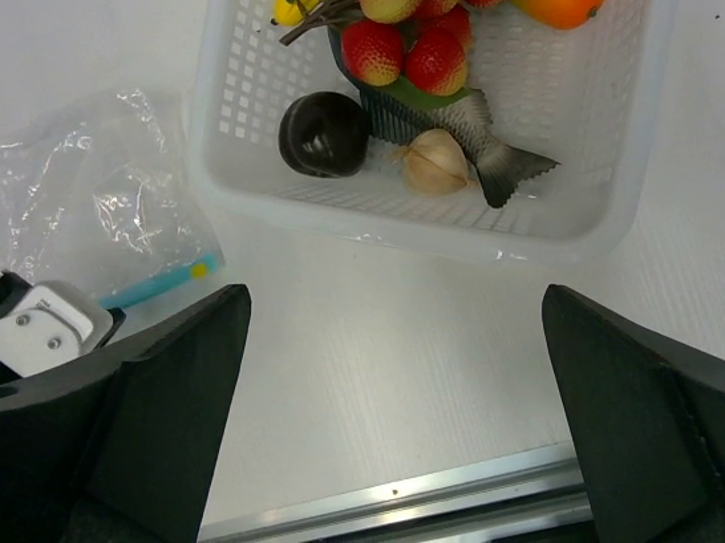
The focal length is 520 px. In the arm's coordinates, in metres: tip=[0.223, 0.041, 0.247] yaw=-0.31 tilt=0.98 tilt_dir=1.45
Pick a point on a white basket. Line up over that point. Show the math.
White basket: at (572, 94)
Spot straight below the gripper: (488, 282)
Offset right in the image ~ 0.063 m
Offset up in the image ~ 0.129 m
Image right, in the arm's axes = (cos(yaw), sin(yaw)) = (cos(-0.31), sin(-0.31)) = (0.952, -0.305)
Image up, in the arm's axes = (-sin(yaw), cos(yaw)) = (0.305, 0.952)
Move = offset right * image right + offset up * image up = 0.063 * (0.952, -0.305) + 0.129 * (0.305, 0.952) = (0.099, 0.104) m
Target = tip + move = (0.223, 0.041) + (0.099, 0.104) = (0.322, 0.145) m
Length of the move = sqrt(0.099**2 + 0.104**2) = 0.144 m
Lined up before the move (within 0.02 m)? 0.144 >= 0.02, so no
